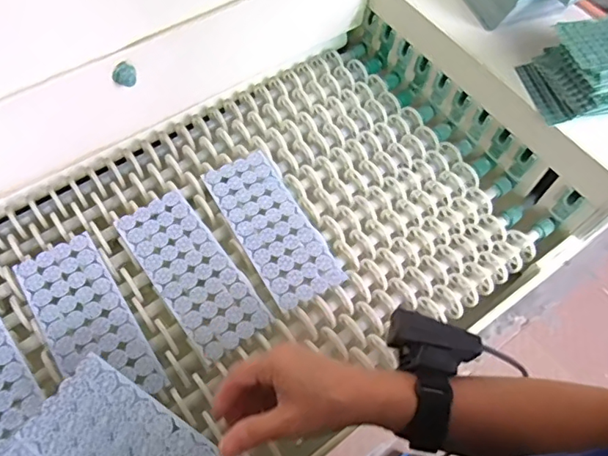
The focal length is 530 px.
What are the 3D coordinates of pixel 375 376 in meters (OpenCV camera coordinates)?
(0.054, 0.112, 0.396)

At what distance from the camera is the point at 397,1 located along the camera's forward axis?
0.67 meters

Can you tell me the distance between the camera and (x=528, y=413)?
402 mm

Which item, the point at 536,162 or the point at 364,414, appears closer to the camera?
the point at 364,414

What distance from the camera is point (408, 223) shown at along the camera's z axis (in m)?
0.62

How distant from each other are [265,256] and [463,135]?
0.32m

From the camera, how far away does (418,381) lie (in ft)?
1.31

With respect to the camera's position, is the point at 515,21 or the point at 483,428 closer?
the point at 483,428

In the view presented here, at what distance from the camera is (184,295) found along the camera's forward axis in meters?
0.54

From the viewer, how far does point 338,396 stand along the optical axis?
38.6 cm

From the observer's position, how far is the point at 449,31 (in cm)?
63.7

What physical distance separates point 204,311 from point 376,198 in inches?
9.65

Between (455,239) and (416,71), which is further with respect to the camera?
(416,71)

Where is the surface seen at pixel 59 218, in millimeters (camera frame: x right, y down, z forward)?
(-276, -10, 594)

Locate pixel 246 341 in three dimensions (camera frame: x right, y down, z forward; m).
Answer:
(-0.059, 0.114, 0.531)

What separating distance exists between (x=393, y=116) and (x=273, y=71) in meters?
0.18

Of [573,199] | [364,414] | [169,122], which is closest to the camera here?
[364,414]

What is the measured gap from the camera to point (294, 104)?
0.71 meters

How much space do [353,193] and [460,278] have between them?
0.16m

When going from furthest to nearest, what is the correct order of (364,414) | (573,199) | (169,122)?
(169,122)
(573,199)
(364,414)

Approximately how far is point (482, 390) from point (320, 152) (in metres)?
0.36

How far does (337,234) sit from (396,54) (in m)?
0.29

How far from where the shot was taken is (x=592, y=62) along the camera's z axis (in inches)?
20.41
